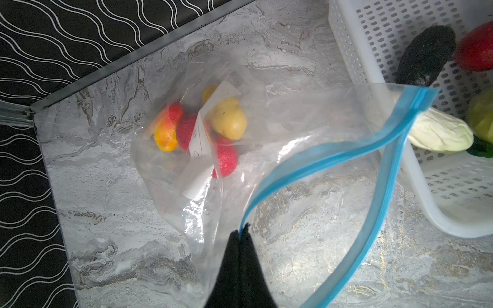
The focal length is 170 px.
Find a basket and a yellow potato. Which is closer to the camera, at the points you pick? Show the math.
Basket: at (375, 28), depth ≈ 28.2 cm
Yellow potato: at (209, 90), depth ≈ 31.6 cm
Comparison: 28.2 < 31.6
Closer: basket
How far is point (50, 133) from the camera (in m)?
0.363
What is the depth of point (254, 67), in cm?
31.2
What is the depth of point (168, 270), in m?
0.314
